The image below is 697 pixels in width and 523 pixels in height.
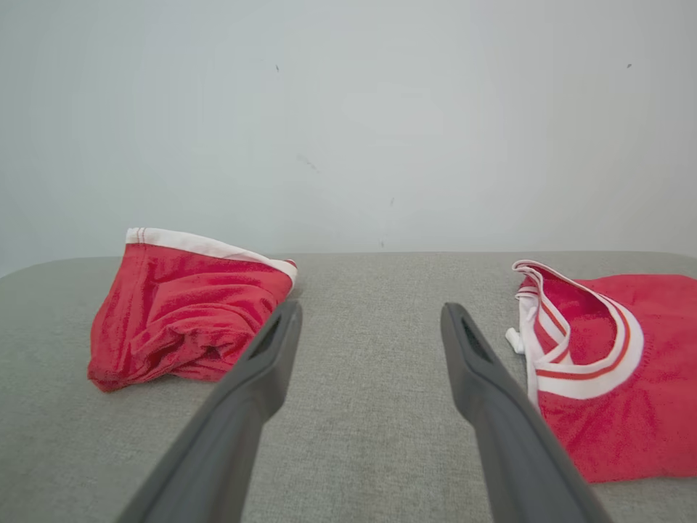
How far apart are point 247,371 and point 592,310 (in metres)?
0.275

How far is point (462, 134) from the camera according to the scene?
0.590 m

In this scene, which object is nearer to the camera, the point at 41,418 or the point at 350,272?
the point at 41,418

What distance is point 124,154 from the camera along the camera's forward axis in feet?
2.530

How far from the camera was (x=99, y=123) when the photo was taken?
74.9 cm

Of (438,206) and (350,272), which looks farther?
(438,206)

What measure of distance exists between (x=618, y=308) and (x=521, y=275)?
116 mm

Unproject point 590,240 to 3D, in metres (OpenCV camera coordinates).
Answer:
(0.444, -0.039, 0.623)

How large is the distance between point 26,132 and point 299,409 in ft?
3.134

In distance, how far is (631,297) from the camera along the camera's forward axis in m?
0.254

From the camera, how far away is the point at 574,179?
0.580m

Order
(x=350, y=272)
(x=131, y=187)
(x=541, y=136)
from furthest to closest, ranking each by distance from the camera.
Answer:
1. (x=131, y=187)
2. (x=541, y=136)
3. (x=350, y=272)

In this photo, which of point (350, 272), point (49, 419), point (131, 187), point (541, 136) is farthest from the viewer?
point (131, 187)

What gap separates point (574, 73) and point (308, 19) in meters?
0.423

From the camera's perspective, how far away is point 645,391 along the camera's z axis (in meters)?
0.187

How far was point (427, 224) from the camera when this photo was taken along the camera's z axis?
26.86 inches

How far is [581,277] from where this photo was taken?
13.32 inches

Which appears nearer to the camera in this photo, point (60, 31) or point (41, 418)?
point (41, 418)

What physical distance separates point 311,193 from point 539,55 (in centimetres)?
44.8

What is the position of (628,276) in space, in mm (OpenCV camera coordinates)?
(228, 12, 273)

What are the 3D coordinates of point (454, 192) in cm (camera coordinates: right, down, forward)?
(19.1, -12.4, 64.1)

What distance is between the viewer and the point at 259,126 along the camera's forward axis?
672 millimetres
